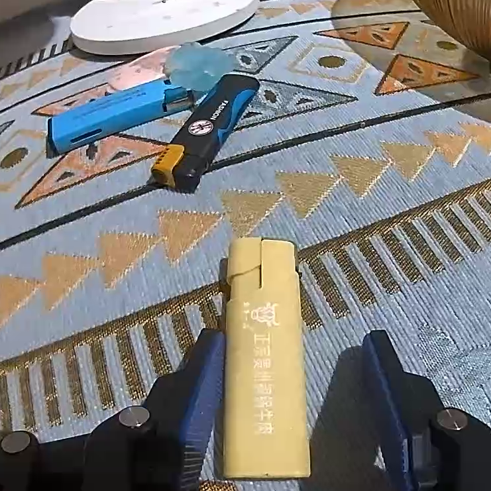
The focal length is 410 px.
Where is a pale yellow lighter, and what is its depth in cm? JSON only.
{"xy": [264, 432], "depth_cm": 10.3}
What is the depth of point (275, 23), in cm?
27.6
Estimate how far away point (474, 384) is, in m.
0.120
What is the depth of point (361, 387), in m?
0.121
